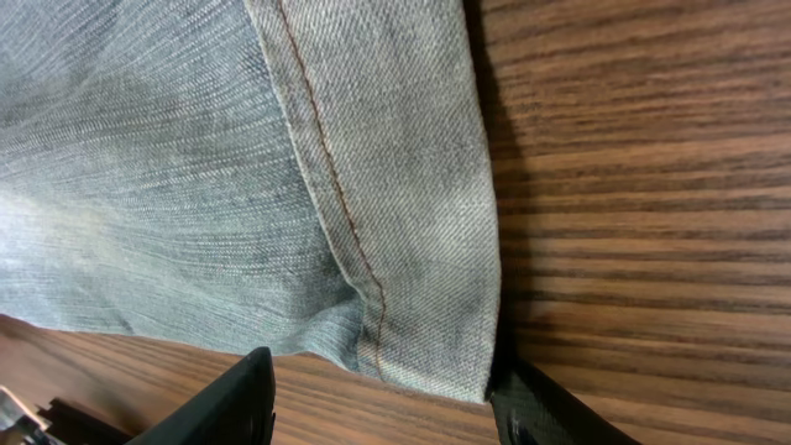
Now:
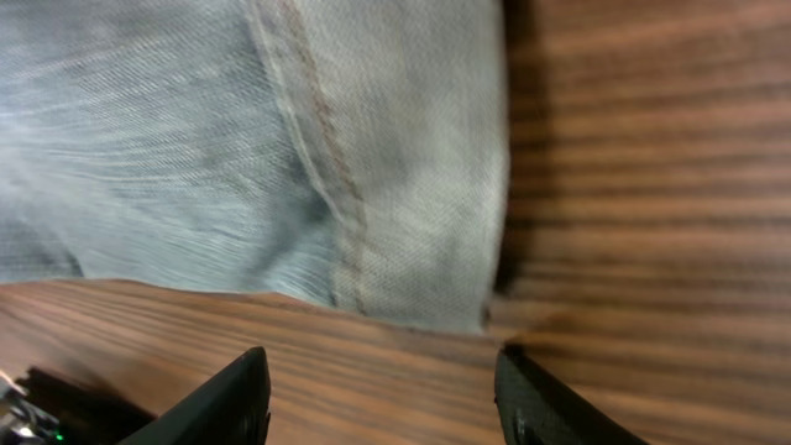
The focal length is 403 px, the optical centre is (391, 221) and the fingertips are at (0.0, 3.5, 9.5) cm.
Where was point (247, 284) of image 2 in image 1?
[283, 348]
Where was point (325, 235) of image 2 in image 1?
[351, 309]
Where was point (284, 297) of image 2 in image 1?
[315, 356]
